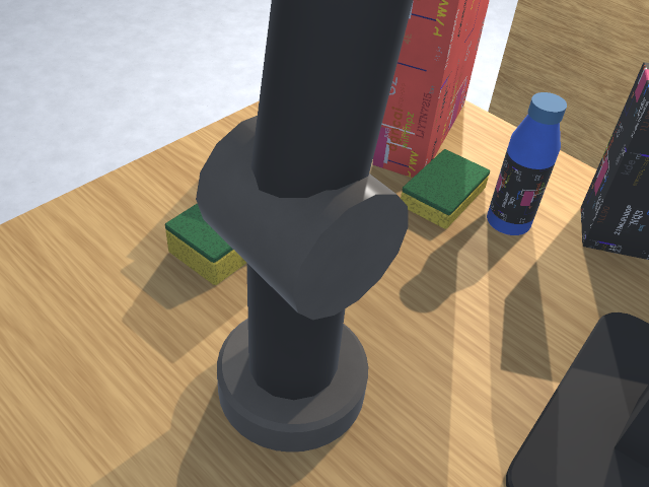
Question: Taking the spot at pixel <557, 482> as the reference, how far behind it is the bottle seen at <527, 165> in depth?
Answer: 5.3 in more distance.

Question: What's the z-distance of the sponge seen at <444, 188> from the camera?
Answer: I'd estimate 26.9 in.

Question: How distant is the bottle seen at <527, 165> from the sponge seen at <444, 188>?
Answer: Close to 3.6 in.

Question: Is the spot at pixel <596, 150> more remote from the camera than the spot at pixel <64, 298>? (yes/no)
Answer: yes

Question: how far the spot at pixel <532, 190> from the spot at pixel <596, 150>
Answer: Estimated: 37.5 in.

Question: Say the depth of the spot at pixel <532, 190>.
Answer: About 25.1 in from the camera.

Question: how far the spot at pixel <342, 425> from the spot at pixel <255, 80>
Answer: Somewhere around 81.4 in.

